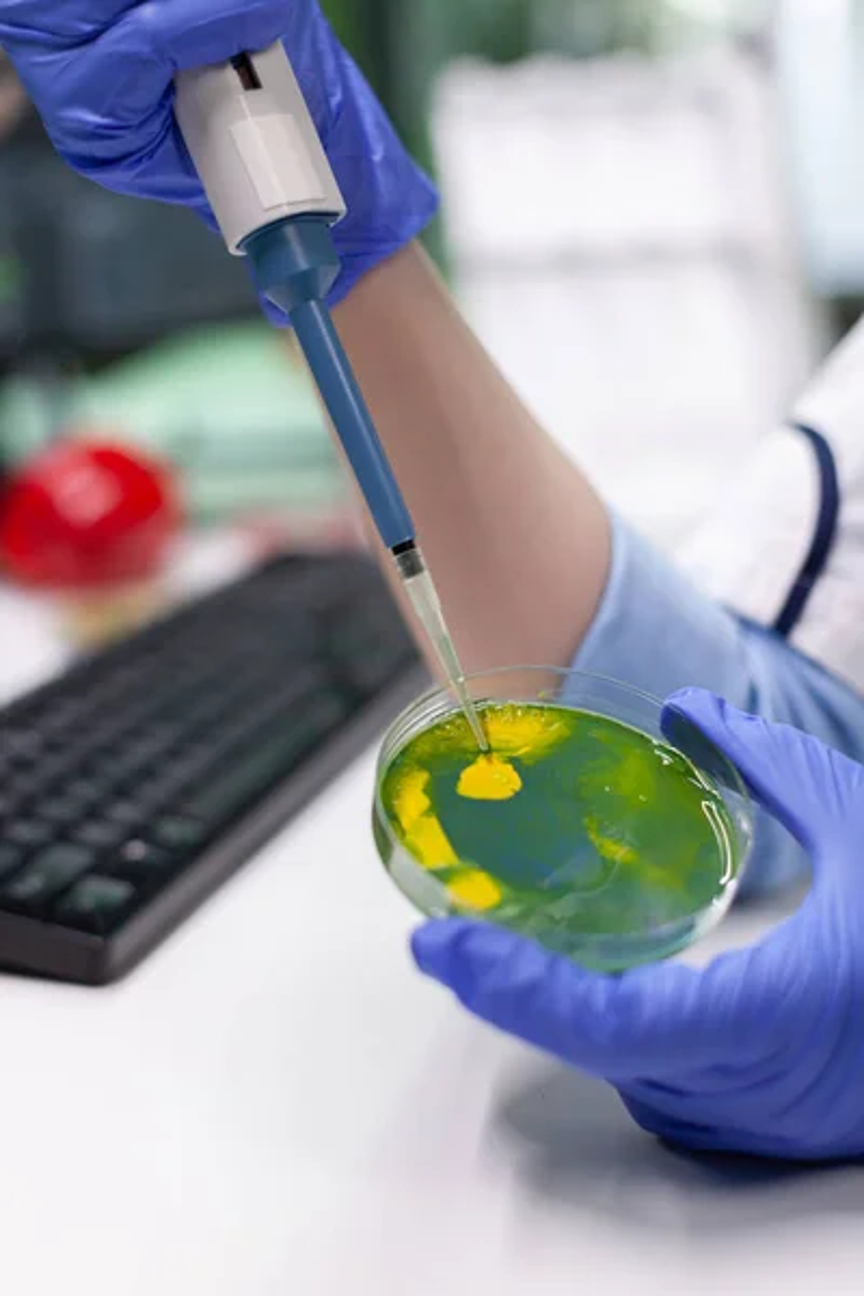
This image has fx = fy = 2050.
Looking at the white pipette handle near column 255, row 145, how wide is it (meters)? about 0.036 metres
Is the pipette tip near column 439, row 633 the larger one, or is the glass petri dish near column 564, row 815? the glass petri dish
